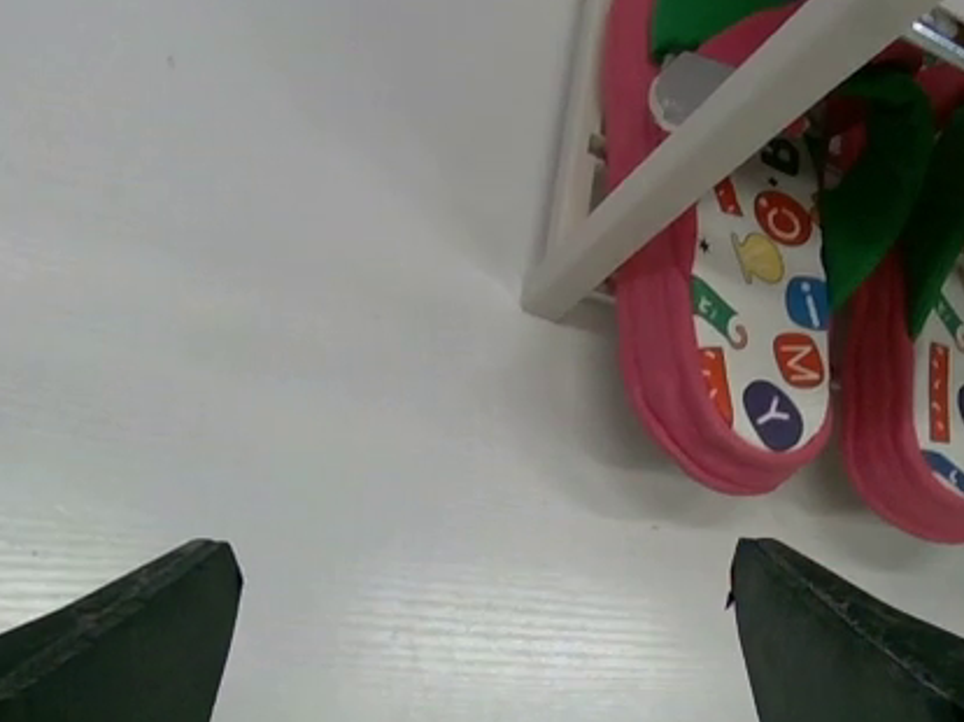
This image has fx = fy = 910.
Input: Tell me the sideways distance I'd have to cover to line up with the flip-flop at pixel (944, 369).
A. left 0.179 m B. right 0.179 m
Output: B. right 0.179 m
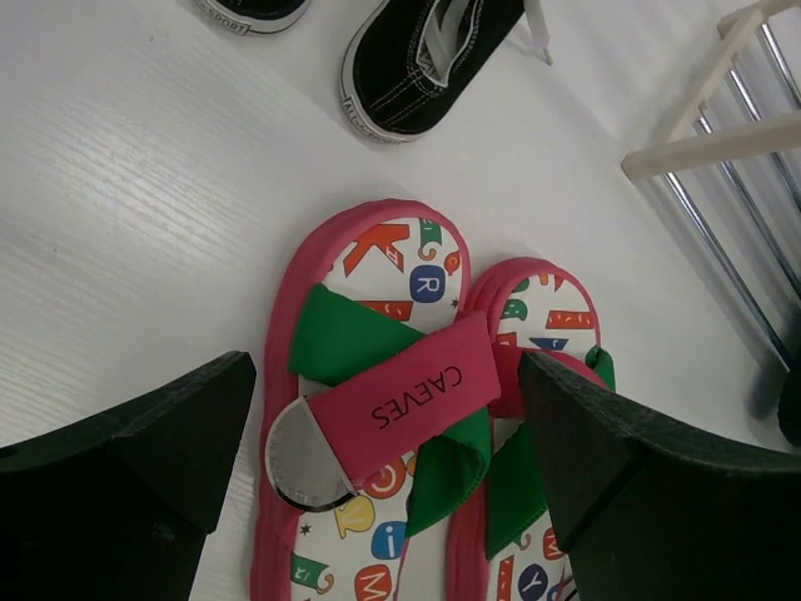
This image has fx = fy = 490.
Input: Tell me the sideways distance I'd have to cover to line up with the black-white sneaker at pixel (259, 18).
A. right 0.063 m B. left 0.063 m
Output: B. left 0.063 m
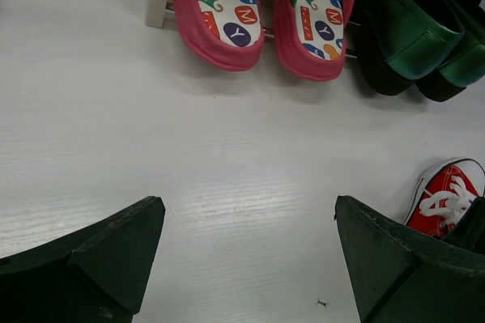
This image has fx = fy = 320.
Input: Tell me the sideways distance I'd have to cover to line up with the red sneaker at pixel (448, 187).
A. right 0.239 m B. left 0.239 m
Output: A. right 0.239 m
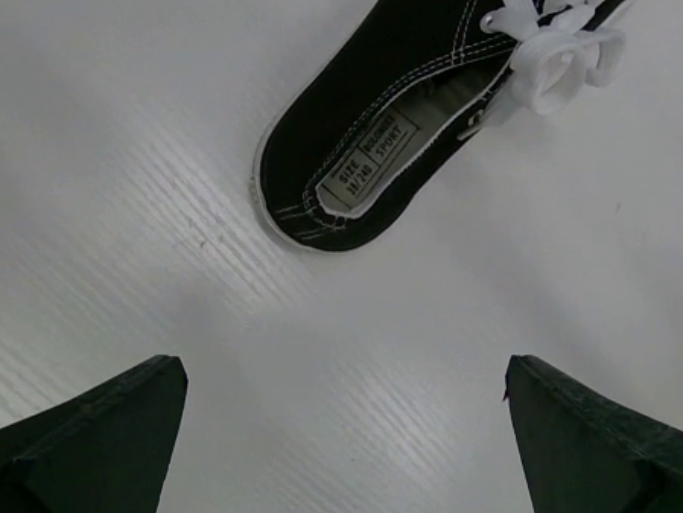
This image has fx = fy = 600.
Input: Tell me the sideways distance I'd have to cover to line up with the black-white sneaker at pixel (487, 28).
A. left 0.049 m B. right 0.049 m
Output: B. right 0.049 m
